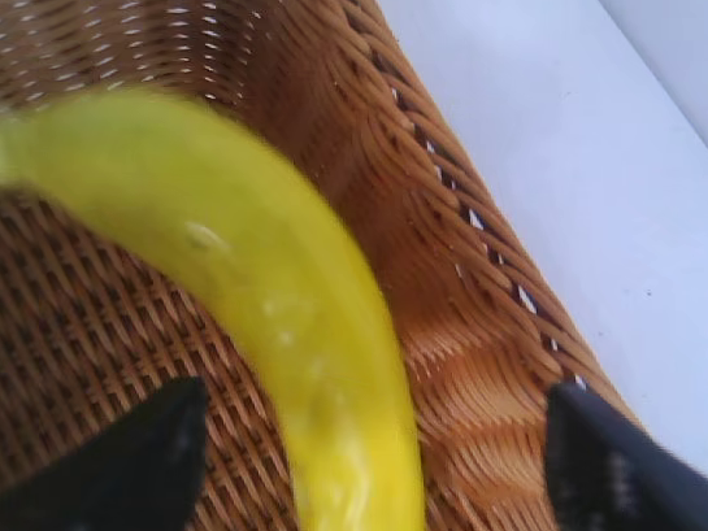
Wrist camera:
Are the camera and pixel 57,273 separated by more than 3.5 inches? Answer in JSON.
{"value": true}
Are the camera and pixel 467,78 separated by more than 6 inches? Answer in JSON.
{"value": true}
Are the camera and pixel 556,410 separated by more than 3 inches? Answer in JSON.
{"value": true}
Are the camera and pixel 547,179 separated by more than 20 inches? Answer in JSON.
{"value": false}
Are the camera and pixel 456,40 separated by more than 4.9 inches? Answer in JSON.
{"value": true}
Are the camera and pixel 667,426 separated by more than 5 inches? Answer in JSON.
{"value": true}
